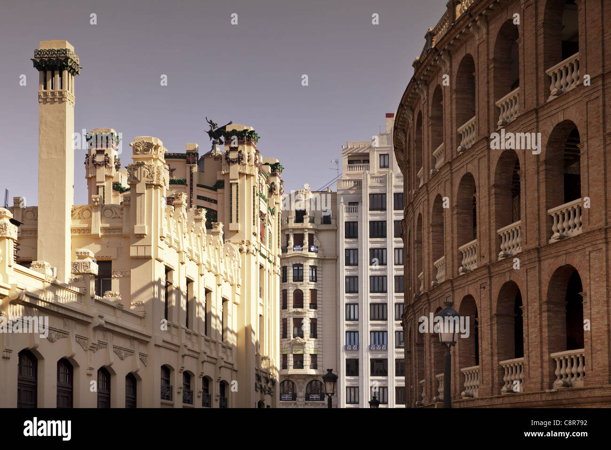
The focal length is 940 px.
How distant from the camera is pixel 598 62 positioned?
77.2 feet

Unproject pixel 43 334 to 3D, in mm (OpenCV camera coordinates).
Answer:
(-7408, 3095, 26609)

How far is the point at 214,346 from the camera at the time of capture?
4897 cm

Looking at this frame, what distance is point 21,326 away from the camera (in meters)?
25.1

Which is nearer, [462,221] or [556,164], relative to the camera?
[556,164]

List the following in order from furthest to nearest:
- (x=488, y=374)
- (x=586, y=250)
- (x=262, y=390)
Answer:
(x=262, y=390) > (x=488, y=374) > (x=586, y=250)

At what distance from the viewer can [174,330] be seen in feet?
133

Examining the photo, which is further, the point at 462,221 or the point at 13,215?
the point at 13,215

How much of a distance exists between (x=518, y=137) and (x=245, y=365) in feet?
107

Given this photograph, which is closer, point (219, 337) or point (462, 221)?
point (462, 221)

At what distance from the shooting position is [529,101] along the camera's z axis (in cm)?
2634

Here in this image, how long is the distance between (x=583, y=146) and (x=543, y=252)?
317 centimetres

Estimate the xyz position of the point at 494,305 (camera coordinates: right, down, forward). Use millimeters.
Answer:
(5577, 2382, 27766)

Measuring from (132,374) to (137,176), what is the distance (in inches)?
310

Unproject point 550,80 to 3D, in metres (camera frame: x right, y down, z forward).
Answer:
(6.80, -4.02, 26.11)

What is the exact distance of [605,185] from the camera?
904 inches

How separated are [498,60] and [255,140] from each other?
32.6 m

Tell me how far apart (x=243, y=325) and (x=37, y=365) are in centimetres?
3024

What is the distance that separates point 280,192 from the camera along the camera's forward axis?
71.4 m

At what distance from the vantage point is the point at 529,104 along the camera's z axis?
26.3 m

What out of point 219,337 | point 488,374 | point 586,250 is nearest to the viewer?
point 586,250

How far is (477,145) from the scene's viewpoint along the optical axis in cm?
2917

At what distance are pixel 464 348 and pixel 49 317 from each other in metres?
12.9
